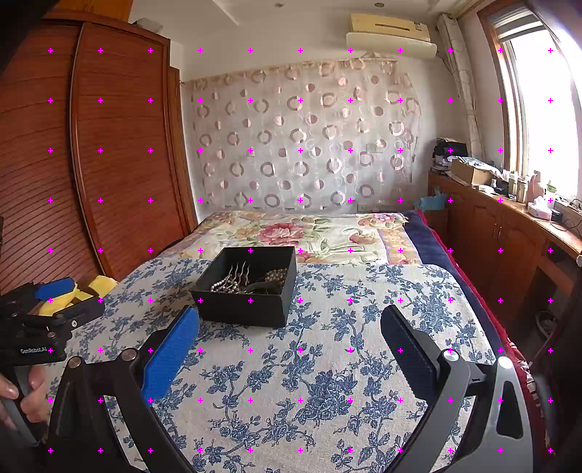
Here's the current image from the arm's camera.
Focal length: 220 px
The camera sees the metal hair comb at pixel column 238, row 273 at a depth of 37.7 cm.
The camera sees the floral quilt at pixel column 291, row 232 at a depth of 129.6 cm.
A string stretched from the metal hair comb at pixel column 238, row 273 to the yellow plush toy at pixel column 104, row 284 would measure 56.0 cm.
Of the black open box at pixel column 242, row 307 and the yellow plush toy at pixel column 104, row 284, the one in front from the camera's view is the black open box.
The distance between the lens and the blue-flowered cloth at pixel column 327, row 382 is 20.4 cm.
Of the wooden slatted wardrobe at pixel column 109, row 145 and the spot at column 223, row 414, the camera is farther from the wooden slatted wardrobe at pixel column 109, row 145.
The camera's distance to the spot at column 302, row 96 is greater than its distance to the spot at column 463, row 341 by 154.0 cm.
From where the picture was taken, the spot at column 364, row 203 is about 210.7 cm away.
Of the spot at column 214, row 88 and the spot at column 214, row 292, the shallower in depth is the spot at column 214, row 292.
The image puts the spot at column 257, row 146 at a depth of 202.2 cm.
